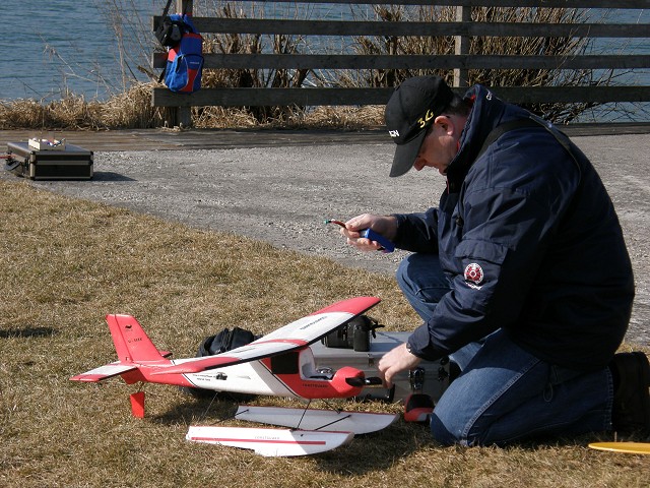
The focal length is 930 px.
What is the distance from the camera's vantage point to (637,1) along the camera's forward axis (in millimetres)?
13844

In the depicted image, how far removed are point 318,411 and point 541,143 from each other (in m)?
1.45

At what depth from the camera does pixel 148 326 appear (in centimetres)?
509

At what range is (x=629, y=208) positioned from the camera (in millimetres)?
8289

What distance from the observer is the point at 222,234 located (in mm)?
7039

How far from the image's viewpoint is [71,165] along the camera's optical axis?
8.68 m

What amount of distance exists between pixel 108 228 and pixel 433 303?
360cm

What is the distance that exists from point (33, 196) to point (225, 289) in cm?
289

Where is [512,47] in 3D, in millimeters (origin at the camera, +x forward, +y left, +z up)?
(13992, -2808, 2945)

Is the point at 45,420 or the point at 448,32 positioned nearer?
the point at 45,420

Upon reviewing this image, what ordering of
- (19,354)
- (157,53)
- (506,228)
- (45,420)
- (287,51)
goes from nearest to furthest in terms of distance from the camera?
(506,228) < (45,420) < (19,354) < (157,53) < (287,51)

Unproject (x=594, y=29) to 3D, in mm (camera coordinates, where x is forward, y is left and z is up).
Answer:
(13719, -3962, 3141)

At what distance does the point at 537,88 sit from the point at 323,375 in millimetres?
10162

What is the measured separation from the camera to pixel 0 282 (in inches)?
227

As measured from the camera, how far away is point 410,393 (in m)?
4.16

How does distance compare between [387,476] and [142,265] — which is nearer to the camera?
[387,476]

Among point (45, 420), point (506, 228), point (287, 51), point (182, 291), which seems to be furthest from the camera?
point (287, 51)

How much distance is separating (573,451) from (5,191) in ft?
19.4

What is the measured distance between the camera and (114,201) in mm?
8031

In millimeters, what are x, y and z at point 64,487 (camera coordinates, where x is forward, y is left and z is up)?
(3406, 950, -887)

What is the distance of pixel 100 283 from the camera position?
5828mm

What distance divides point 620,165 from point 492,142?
7.41 meters

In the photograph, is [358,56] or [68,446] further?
[358,56]
